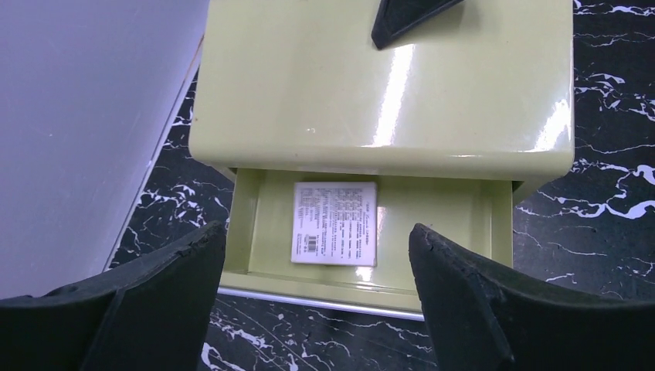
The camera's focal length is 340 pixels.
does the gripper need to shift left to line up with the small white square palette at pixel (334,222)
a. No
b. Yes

a.

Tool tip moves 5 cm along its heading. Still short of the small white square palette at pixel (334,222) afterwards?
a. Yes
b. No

a.

